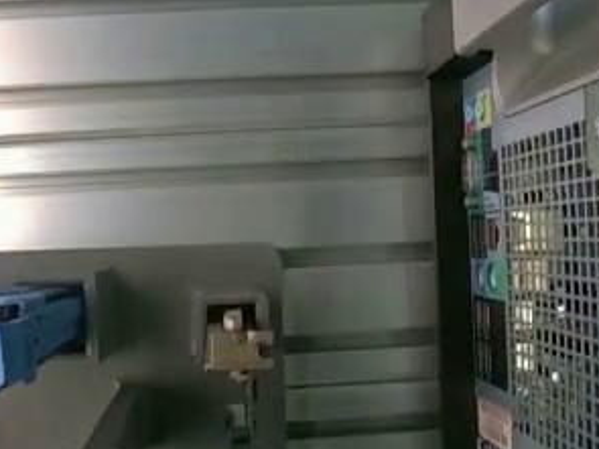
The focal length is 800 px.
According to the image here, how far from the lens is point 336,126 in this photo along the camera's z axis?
0.374m

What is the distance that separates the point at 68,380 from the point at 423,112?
204mm

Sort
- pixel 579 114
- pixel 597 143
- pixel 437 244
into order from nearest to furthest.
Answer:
pixel 597 143 < pixel 579 114 < pixel 437 244

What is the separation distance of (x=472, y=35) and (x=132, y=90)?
0.499 ft

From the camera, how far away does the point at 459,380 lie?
360mm

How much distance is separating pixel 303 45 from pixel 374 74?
35 mm

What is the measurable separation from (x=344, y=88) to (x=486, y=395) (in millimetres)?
151

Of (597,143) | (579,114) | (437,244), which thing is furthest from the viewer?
(437,244)

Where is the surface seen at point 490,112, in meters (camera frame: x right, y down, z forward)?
(0.076, -0.045, 0.331)

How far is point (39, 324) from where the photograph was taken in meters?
0.236

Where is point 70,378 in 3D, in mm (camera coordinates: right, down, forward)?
(-104, 70, 352)

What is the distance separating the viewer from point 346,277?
373mm

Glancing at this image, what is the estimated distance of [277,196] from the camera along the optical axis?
370 mm

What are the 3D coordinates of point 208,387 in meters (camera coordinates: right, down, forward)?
(-0.042, 0.074, 0.360)

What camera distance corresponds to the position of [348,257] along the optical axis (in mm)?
373

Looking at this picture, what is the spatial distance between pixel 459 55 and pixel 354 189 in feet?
0.263

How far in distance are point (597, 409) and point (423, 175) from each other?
0.154 m

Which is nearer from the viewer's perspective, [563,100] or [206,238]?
[563,100]

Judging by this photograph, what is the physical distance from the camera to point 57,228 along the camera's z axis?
0.360 metres

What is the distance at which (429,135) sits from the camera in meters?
0.377

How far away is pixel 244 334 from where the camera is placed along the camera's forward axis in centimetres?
24.2

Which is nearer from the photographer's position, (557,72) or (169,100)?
(557,72)

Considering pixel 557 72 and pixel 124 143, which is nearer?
pixel 557 72
